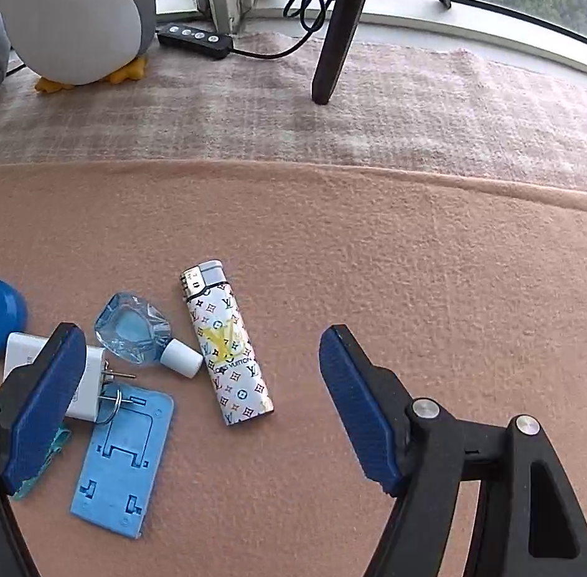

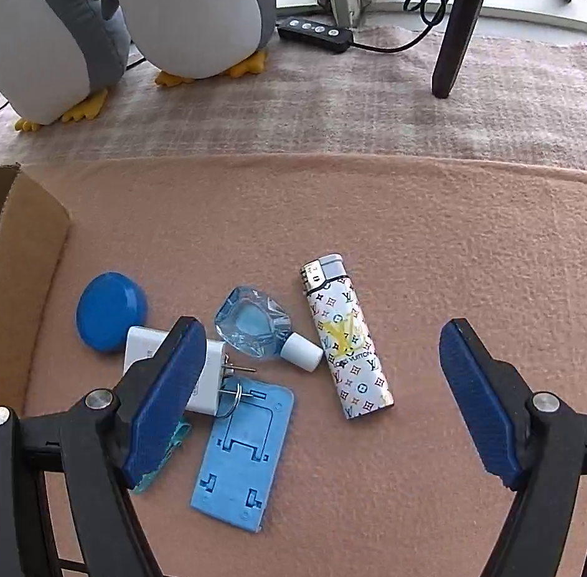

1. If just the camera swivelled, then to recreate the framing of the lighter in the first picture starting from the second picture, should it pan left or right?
right
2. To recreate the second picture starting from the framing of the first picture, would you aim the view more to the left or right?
left
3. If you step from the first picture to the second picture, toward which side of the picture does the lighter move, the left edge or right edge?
right edge
